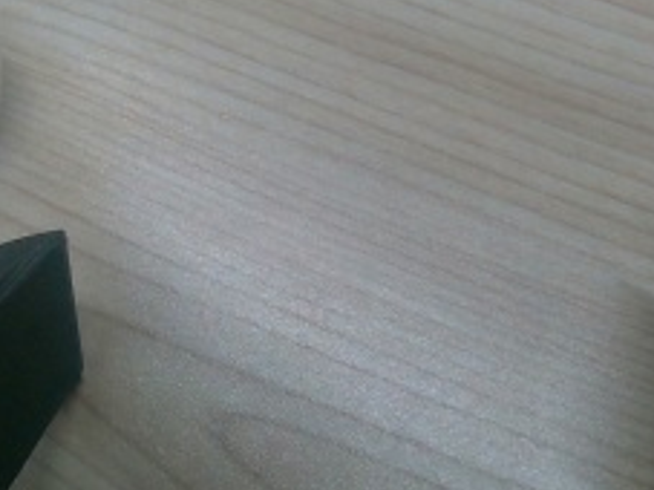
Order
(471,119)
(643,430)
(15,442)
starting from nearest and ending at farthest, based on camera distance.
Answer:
(15,442), (643,430), (471,119)

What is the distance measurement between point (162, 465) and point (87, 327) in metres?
0.03

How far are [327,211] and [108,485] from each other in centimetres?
5.3

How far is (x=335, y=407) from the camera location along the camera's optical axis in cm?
9.4

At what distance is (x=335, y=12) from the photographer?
0.12 metres

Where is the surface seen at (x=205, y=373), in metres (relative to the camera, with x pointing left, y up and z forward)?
(0.018, -0.019, 0.096)

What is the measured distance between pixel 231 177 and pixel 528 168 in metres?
0.05

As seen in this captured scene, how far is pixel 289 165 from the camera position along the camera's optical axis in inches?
4.35

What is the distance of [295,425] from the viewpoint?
0.307 feet

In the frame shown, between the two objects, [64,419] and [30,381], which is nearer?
[30,381]

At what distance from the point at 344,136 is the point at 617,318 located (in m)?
0.05

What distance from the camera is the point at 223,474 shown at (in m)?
0.09

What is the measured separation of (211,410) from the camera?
0.09 metres

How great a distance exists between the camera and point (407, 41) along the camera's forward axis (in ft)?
0.40

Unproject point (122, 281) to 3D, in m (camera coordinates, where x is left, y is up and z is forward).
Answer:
(0.033, -0.006, 0.102)

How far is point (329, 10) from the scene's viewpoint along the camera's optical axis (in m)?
0.12

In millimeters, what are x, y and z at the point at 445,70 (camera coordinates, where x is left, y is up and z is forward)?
(-23, 33, 118)

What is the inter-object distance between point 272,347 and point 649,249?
0.210 feet

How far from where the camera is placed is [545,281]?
0.334 feet

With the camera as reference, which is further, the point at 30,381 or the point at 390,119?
the point at 390,119

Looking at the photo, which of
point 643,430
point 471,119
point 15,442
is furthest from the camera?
point 471,119

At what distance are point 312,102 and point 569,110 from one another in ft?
0.15

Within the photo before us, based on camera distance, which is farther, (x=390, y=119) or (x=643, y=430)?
(x=390, y=119)
